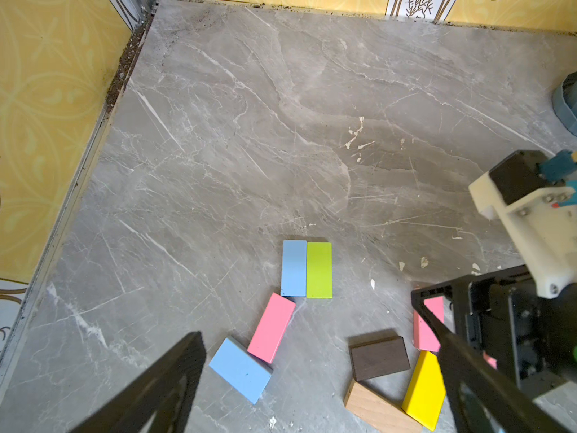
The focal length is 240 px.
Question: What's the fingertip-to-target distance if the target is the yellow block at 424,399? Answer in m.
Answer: 0.227 metres

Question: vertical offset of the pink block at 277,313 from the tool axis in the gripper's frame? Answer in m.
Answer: down by 0.127 metres

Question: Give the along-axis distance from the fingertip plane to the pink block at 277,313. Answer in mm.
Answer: 127 millimetres

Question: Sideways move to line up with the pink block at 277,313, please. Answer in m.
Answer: left by 0.043 metres

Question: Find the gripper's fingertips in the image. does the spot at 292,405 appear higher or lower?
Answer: lower

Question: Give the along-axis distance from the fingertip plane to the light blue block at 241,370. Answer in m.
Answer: 0.089 metres

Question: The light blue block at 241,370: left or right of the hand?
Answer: left

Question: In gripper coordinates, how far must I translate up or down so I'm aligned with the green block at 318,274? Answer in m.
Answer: down by 0.102 metres

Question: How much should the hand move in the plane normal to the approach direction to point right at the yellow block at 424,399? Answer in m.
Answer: right by 0.109 metres and down by 0.184 metres

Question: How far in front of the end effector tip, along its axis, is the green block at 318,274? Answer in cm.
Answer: 15.8 centimetres

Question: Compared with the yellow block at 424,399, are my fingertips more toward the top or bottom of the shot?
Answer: top

